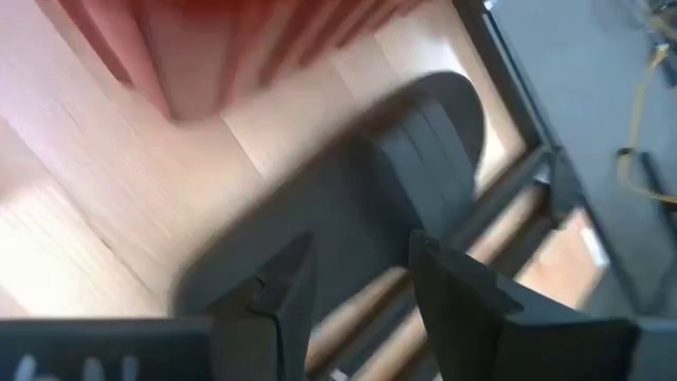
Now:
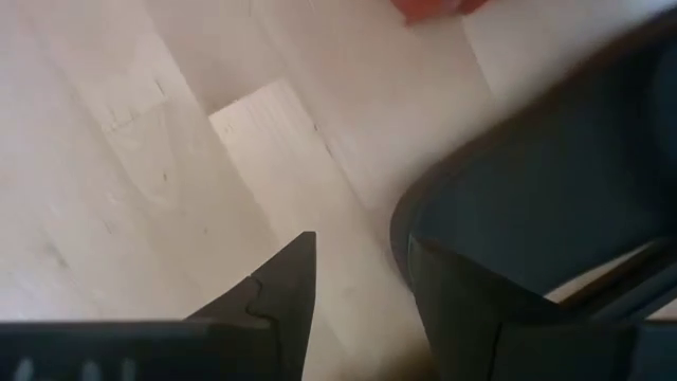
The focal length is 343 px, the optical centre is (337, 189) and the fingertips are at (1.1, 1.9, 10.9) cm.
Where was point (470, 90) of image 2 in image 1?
[243, 175]
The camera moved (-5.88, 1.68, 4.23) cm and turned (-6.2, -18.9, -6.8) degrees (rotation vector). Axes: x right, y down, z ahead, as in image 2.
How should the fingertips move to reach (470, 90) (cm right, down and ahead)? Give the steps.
In image 1: (243, 175)
Lens distortion: small
Without the rotation = (243, 175) rotated by (6.2, 18.9, 6.8) degrees = (362, 134)
Disparity in x = 362 - 470 = -108 px
Pixels from centre = 362 - 337 = 25 px
Depth = (focal length * move right - pixels from centre * move ahead) / disparity = (343 * (-5.88) - 25 * 4.23) / (-108) = (-2016.84 - 105.75) / (-108) = -2122.59 / (-108) = 19.7 cm
Right of the camera = (x - centre x) * depth / focal length = (470 - 337) * 19.7 / 343 = 7.6 cm
Down from the camera = (y - centre y) * depth / focal length = (90 - 189) * 19.7 / 343 = -5.7 cm
Offset = (right, down, depth) - fingertips = (7.6, -5.7, 19.7) - (1.1, 1.9, 10.9) = (6.5, -7.6, 8.8) cm
Between the fingers? no
